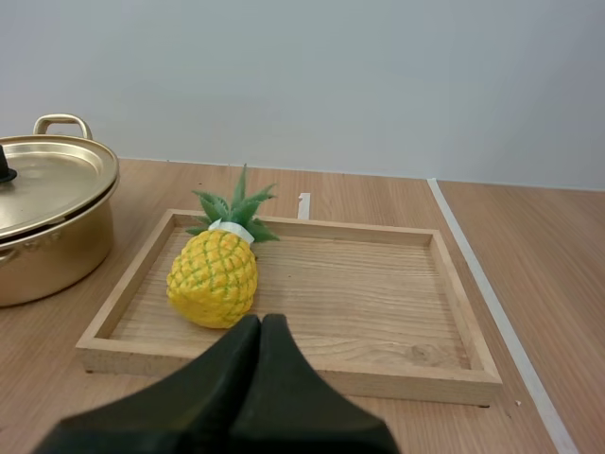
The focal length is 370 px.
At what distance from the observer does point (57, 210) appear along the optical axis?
0.829ft

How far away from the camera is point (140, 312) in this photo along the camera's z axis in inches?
10.61

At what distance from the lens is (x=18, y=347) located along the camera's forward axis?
249mm

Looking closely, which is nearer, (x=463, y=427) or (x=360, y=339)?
(x=463, y=427)

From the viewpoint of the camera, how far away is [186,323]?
0.263 metres

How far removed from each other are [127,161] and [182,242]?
21.6 cm

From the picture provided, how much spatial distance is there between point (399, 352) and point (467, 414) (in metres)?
0.054

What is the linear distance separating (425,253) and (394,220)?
0.071 metres

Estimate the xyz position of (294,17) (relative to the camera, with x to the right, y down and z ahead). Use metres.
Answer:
(-0.011, -0.224, 0.383)

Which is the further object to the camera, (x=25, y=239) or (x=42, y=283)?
(x=42, y=283)

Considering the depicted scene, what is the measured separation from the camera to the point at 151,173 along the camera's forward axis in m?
0.460

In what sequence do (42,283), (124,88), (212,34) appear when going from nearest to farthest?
(42,283)
(212,34)
(124,88)

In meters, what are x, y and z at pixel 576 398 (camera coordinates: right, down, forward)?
(0.179, 0.111, 0.240)

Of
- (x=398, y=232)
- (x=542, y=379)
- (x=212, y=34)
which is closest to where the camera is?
(x=542, y=379)

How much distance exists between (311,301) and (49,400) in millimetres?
180

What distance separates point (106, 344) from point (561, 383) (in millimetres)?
303

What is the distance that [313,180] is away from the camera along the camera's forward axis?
467 mm

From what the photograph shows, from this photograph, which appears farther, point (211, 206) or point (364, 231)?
point (364, 231)

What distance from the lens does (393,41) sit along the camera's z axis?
1.286 feet

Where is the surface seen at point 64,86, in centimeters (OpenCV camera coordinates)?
(-29.0, -17.4, 43.8)

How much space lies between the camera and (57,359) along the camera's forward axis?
0.243 m

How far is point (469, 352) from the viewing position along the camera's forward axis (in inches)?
9.83

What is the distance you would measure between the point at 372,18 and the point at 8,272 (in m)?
0.394
